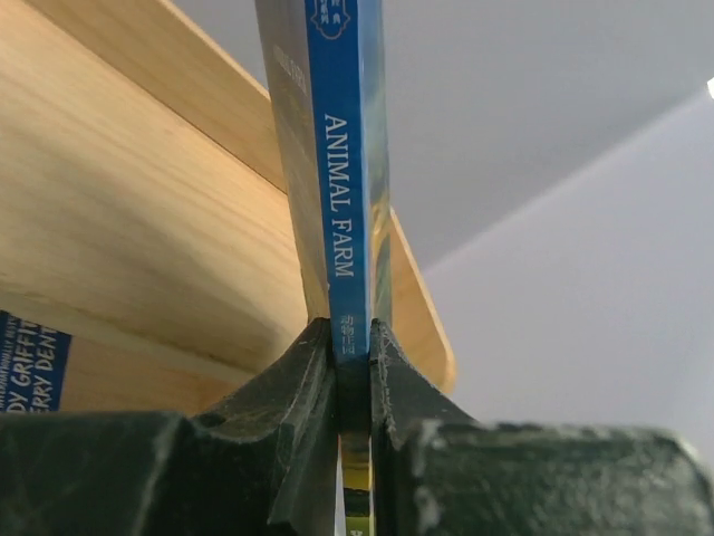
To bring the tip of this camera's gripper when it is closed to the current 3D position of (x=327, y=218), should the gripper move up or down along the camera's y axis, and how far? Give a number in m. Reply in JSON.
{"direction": "up", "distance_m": 0.028}

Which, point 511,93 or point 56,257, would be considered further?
point 511,93

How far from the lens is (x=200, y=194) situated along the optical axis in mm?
302

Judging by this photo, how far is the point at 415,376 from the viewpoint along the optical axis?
0.314 feet

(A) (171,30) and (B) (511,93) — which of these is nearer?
(A) (171,30)

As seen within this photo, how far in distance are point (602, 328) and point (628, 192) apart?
0.243 metres

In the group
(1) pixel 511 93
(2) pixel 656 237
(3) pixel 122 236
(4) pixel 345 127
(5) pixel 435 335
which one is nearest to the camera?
(4) pixel 345 127

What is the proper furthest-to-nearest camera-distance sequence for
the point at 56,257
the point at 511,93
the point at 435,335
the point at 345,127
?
1. the point at 511,93
2. the point at 435,335
3. the point at 56,257
4. the point at 345,127

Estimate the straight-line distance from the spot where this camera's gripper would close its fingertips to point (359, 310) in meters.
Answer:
0.042

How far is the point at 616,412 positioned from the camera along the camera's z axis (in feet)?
2.368

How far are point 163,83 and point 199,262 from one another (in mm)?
135

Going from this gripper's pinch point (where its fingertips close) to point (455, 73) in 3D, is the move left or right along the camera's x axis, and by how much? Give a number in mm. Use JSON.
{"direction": "right", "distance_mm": 128}

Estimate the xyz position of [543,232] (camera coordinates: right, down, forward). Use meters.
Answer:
(0.343, -0.064, 0.874)

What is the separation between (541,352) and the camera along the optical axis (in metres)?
0.808

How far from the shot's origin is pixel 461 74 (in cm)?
62.1

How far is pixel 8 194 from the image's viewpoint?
0.623ft

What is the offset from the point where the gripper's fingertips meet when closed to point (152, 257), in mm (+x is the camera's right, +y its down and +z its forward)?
(-97, -24, 85)

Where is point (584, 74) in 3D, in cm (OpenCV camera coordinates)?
(32.5, -27.7, 68.1)

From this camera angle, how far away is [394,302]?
1.291 ft

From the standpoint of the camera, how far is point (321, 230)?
97 millimetres

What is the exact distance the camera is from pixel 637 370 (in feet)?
2.380

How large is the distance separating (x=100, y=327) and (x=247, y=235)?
0.443 ft

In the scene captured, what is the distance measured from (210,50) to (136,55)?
4.4 centimetres

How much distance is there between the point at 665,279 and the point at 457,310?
348 mm

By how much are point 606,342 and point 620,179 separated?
0.289 m

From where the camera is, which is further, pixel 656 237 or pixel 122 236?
pixel 656 237

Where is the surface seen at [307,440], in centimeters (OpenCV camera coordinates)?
(-0.6, 2.3, 6.3)
